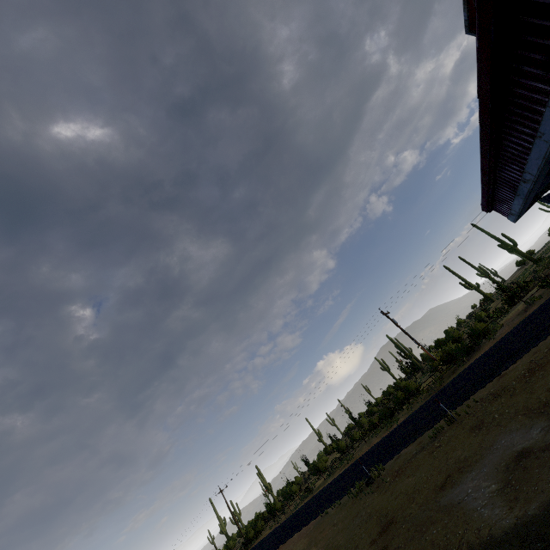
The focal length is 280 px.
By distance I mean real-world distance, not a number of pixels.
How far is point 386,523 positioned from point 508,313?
24557 mm

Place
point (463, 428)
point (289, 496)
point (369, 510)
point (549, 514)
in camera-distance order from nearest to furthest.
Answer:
1. point (549, 514)
2. point (463, 428)
3. point (369, 510)
4. point (289, 496)

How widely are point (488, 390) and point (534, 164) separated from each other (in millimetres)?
13109

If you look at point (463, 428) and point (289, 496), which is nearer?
point (463, 428)

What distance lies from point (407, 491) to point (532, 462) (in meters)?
6.01

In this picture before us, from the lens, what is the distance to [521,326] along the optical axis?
18000mm

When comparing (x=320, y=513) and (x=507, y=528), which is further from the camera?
(x=320, y=513)

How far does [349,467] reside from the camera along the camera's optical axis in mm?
25656

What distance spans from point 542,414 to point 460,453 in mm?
3353

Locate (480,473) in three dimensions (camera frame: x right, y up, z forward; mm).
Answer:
(6011, -5785, 8031)

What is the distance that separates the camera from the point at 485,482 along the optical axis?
7496 mm

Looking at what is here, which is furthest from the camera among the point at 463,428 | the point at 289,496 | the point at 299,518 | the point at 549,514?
the point at 289,496

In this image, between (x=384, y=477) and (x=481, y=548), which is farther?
(x=384, y=477)

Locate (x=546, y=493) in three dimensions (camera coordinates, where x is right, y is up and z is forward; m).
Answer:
(5.51, -4.44, 5.59)

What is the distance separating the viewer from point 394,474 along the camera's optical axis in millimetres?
13828

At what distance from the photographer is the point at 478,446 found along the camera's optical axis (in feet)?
30.8

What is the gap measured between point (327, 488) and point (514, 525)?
2481cm

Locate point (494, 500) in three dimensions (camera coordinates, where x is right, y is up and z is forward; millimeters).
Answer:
(5283, -5428, 6617)

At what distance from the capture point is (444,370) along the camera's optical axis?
25.6 m

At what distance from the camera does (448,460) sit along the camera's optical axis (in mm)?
10336

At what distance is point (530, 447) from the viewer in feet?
23.6

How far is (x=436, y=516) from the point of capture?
7.96m

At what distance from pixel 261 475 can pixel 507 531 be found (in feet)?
216
